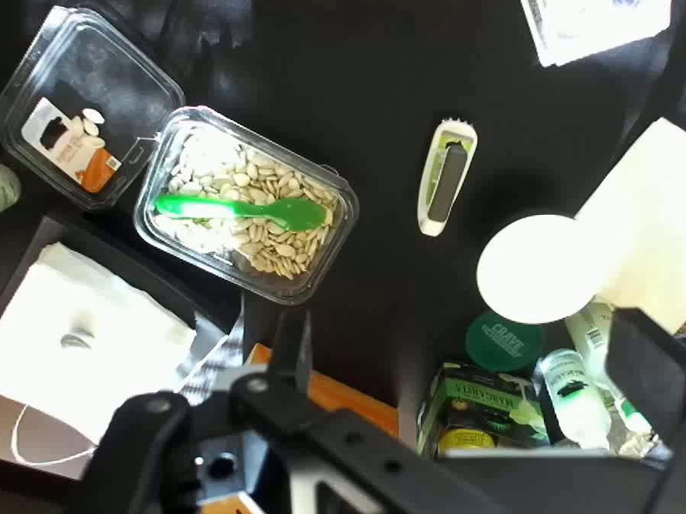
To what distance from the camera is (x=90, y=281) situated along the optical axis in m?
0.55

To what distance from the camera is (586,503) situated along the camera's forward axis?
8.3 cm

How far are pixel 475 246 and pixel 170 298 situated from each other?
323 millimetres

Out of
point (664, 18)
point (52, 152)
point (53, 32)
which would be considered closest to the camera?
point (664, 18)

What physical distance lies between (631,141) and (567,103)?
72mm

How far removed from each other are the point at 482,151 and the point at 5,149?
470mm

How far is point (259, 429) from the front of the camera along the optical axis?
4.08 inches

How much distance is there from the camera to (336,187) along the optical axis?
1.617 feet

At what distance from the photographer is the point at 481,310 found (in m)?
0.61

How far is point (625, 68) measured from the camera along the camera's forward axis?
47.8cm

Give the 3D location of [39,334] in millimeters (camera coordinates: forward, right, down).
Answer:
(558, -300, 77)

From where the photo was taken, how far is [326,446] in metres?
0.09

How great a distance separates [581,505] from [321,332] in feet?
1.85

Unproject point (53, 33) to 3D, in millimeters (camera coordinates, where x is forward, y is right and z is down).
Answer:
(507, -258, -200)

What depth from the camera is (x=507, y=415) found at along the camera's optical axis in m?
0.59

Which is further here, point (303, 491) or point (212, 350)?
point (212, 350)
